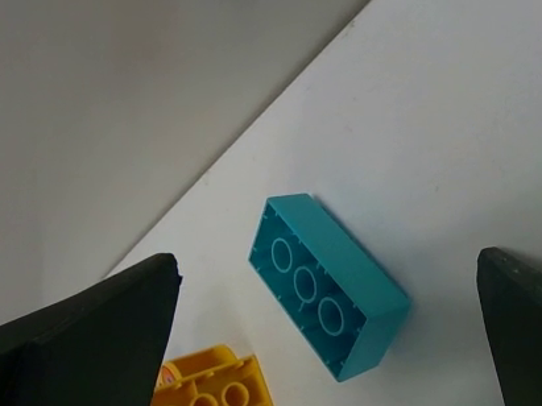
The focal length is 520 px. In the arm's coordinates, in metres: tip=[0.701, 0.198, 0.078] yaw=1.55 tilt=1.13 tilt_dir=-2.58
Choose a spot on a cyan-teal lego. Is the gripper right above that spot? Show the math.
Cyan-teal lego: at (347, 307)
Going straight down, the gripper lands at: (416, 248)
Offset right in the picture: about -0.013 m
Offset up in the picture: about -0.018 m
Picture right, in the arm's axes = (cos(yaw), sin(yaw)) = (cos(1.55), sin(1.55)) = (0.021, 1.000)
Picture up, in the arm's axes = (-sin(yaw), cos(yaw)) = (-1.000, 0.021)
Move = offset right * picture right + offset up * picture up = -0.013 * (0.021, 1.000) + (-0.018) * (-1.000, 0.021) = (0.018, -0.013) m
Goal = tip + move = (0.701, 0.198) + (0.018, -0.013) = (0.719, 0.185) m
Length of the move = sqrt(0.018^2 + (-0.013)^2) = 0.022 m
Lined up (within 0.02 m)? 0.022 >= 0.02, so no
